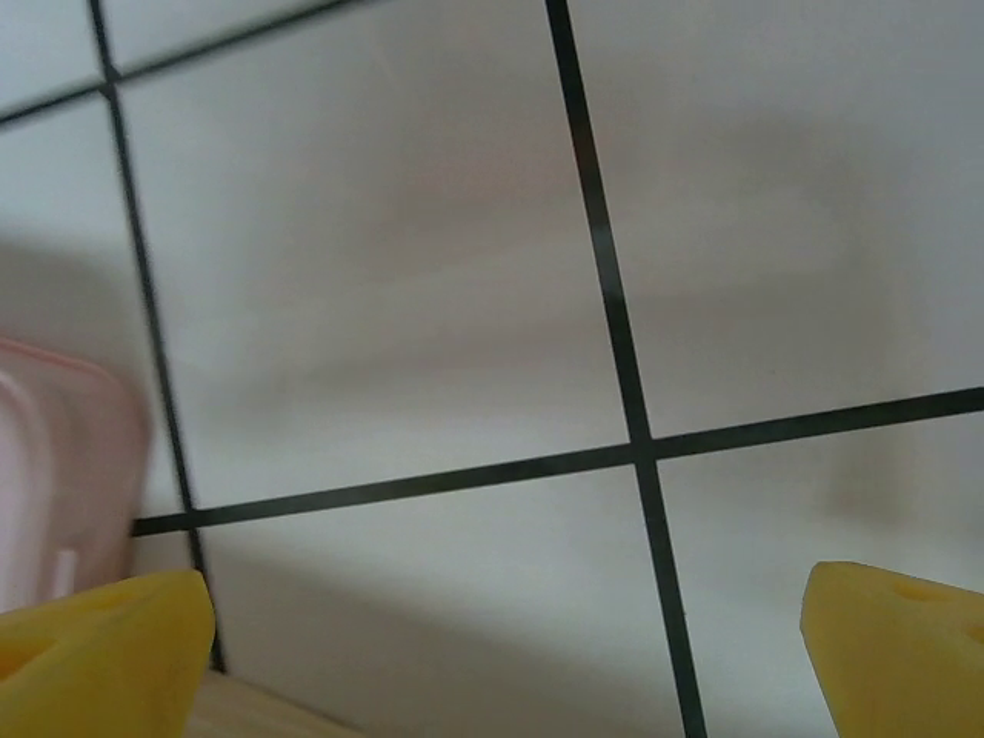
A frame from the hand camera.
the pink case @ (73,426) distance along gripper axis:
3.3 centimetres
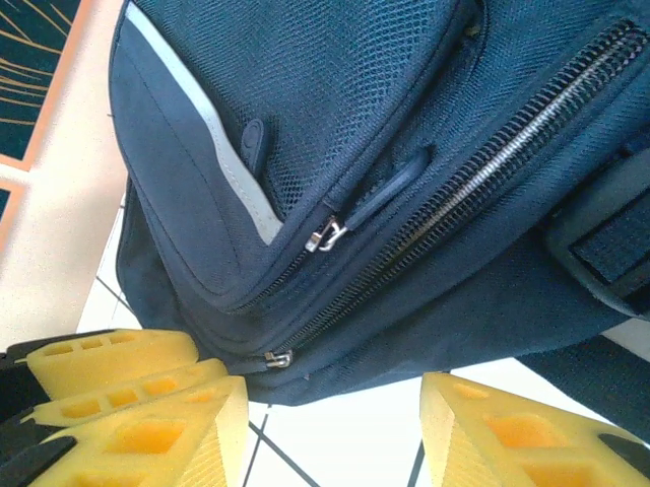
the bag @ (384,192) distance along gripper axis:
3.7 centimetres
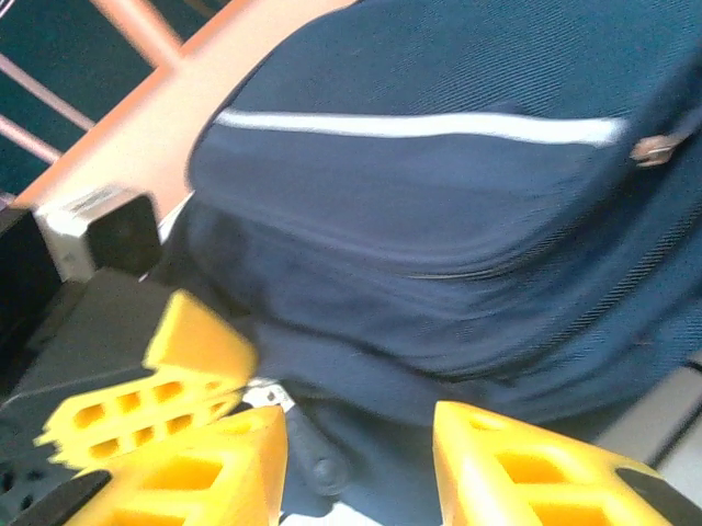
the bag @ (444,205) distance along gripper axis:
6.9 centimetres
